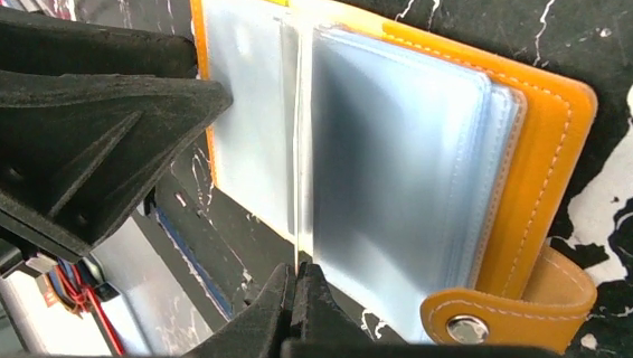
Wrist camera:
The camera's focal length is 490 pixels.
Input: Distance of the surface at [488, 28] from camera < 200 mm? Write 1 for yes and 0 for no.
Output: 1
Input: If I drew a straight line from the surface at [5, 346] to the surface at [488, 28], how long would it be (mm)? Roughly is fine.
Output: Roughly 2465 mm.
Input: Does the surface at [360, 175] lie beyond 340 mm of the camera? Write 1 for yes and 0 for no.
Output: 0
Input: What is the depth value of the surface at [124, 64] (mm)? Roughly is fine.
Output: Roughly 203 mm.
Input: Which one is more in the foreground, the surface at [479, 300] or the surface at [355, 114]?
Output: The surface at [479, 300].
